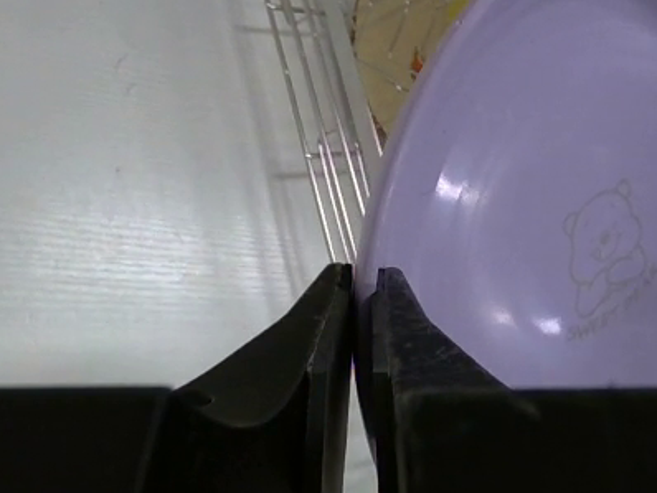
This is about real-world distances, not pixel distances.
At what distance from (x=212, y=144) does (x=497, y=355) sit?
28.0 cm

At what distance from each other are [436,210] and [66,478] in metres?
0.126

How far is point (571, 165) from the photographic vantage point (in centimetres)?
16.8

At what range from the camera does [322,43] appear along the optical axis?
18.92 inches

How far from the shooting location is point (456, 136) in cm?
14.7

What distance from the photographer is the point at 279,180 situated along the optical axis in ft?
1.412

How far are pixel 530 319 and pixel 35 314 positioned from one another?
0.254 m

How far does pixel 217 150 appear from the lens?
16.19 inches

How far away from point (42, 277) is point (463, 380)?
30.4 cm

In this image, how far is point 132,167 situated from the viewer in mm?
379

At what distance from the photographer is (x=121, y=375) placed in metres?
0.349

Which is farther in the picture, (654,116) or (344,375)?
(654,116)

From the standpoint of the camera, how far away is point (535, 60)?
151 mm

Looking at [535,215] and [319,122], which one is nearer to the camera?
[535,215]

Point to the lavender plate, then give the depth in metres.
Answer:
(598,165), 0.174 metres

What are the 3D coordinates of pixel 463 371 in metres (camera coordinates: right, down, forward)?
(0.018, 0.016, 0.085)

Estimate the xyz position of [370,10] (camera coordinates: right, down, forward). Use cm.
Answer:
(3.1, -17.1, 45.6)

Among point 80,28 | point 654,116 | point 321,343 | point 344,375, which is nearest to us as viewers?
point 321,343
